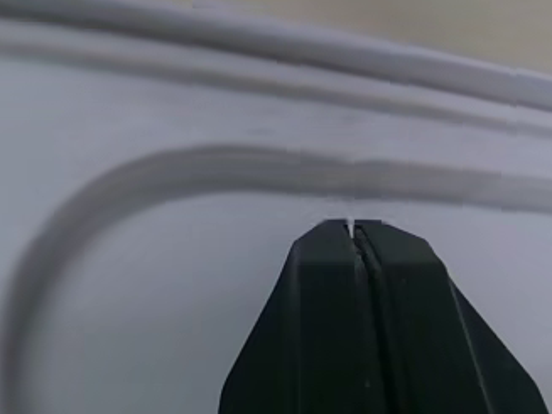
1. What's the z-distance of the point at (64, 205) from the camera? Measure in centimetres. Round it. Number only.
9
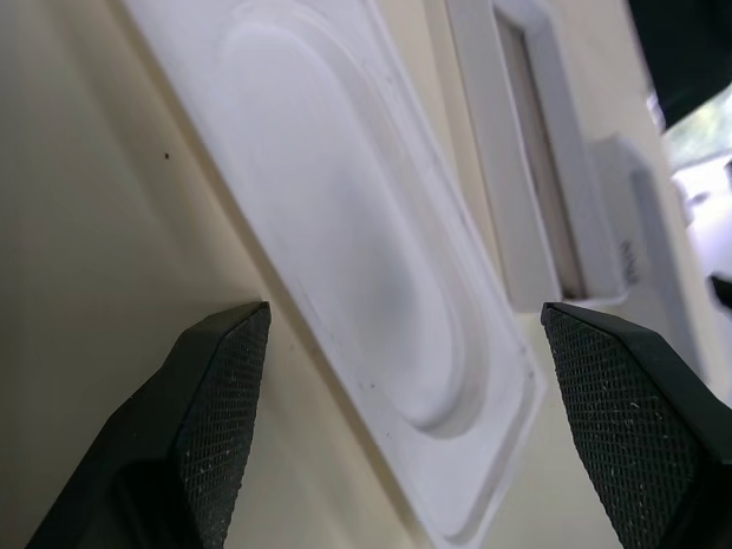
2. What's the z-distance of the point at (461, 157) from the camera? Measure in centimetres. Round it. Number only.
20
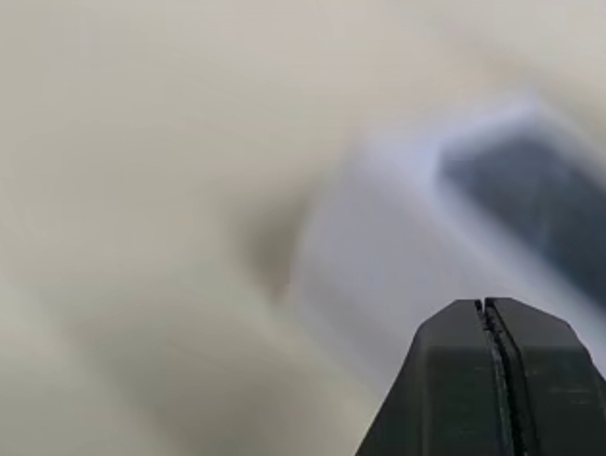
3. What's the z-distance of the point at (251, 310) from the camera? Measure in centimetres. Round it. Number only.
17
